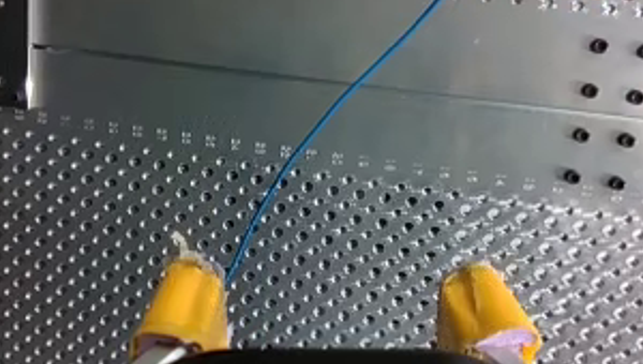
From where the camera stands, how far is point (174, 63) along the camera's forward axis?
0.491m

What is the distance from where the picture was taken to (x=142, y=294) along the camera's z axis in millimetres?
537

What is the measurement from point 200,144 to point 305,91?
9.3 cm

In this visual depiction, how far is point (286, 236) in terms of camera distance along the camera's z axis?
0.503 m

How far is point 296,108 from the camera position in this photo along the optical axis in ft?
1.574

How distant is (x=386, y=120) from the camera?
0.470 meters

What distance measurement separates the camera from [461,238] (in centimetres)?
48.1

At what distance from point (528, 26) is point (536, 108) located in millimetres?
56

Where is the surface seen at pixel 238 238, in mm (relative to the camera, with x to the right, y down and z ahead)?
(-66, 45, 513)

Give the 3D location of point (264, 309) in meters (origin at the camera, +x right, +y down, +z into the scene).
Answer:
(-0.046, 0.103, 0.519)

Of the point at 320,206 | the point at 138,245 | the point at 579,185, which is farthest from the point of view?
the point at 138,245

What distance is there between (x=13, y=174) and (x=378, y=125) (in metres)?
0.303

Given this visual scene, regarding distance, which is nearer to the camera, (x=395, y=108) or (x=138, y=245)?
(x=395, y=108)

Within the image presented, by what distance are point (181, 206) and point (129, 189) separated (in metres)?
0.044

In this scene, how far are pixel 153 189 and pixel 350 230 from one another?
0.161m

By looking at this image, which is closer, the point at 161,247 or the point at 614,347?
the point at 614,347

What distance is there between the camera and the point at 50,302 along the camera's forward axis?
0.554m

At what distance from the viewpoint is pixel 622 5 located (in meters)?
0.426

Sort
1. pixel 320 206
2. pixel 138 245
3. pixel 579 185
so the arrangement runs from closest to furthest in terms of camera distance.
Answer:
pixel 579 185 → pixel 320 206 → pixel 138 245

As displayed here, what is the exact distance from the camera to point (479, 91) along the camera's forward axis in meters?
0.454

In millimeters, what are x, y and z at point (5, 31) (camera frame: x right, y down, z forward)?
(-244, -117, 503)

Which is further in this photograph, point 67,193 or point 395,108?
point 67,193

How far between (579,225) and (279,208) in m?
0.222
